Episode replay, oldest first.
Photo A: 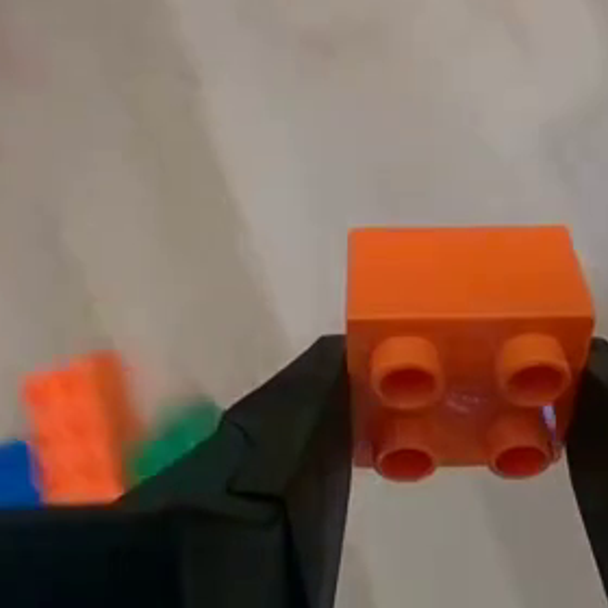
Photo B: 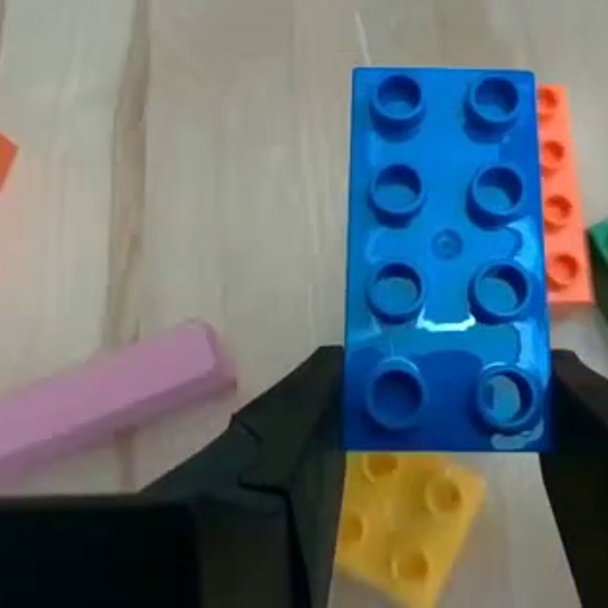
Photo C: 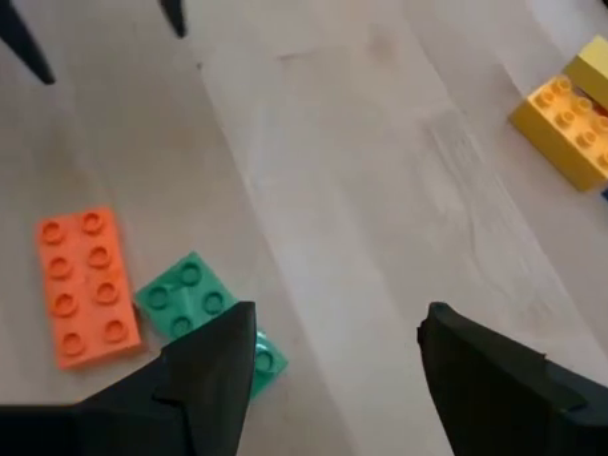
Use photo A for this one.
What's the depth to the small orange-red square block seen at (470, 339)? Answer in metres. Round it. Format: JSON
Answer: {"answer_m": 0.09}
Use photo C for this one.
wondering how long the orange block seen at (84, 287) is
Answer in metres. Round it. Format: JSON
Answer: {"answer_m": 0.06}
